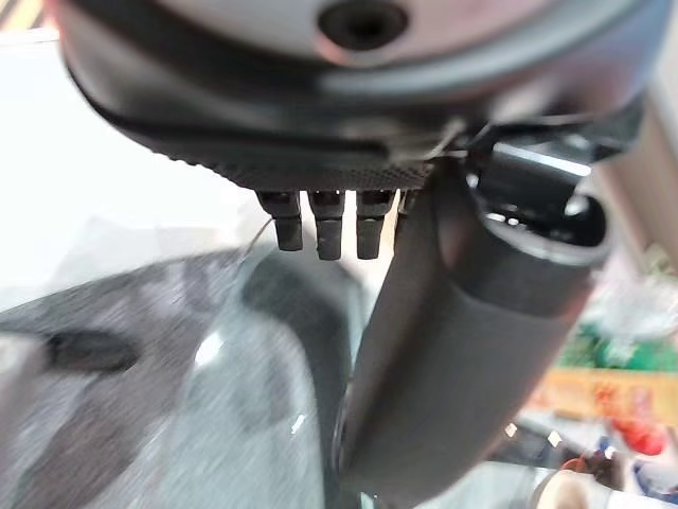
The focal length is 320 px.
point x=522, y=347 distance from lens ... 0.064 m.
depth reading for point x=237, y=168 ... 0.072 m.
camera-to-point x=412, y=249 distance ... 0.072 m.
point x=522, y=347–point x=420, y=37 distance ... 0.057 m.
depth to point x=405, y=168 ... 0.070 m.
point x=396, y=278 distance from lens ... 0.079 m.
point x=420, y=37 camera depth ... 0.046 m.
